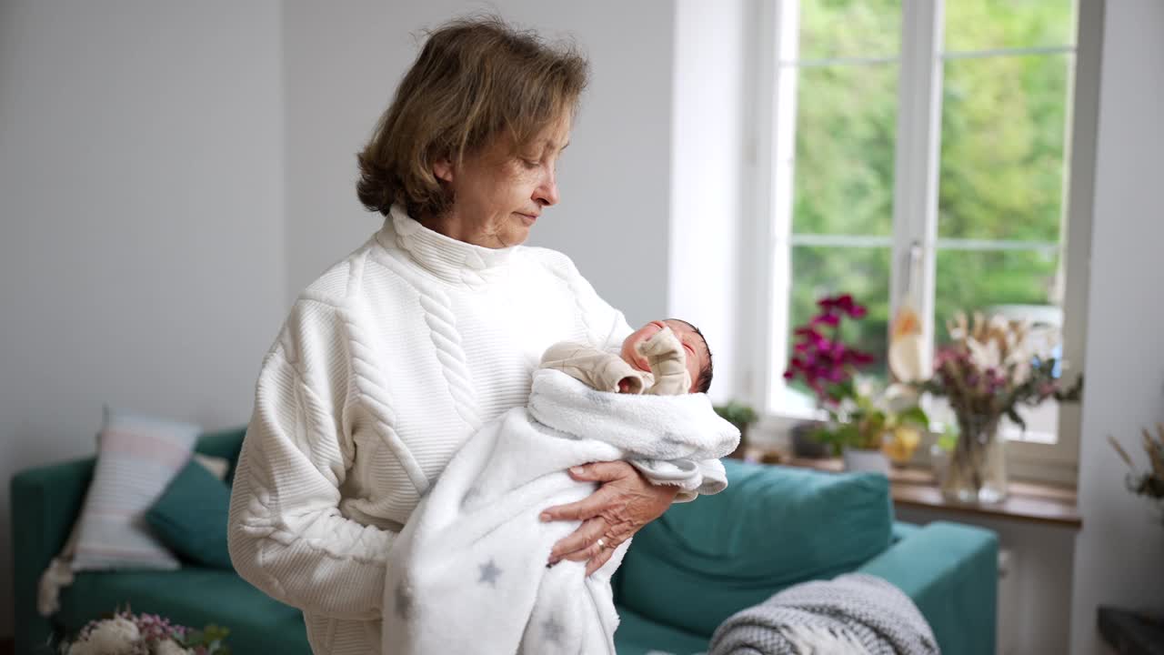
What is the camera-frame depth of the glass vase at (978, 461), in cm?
303.5
